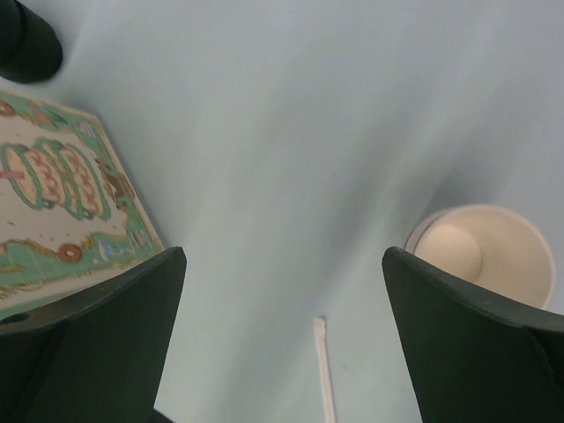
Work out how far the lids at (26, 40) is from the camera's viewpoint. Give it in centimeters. ~39.9 centimeters
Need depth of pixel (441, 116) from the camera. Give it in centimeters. ~37.3 centimeters
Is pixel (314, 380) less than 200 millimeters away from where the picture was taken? no
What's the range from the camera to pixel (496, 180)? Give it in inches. ~14.1 inches
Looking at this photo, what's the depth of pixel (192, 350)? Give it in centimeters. ~40.6 centimeters
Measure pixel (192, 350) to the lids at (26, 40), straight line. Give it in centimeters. ~40.7 centimeters
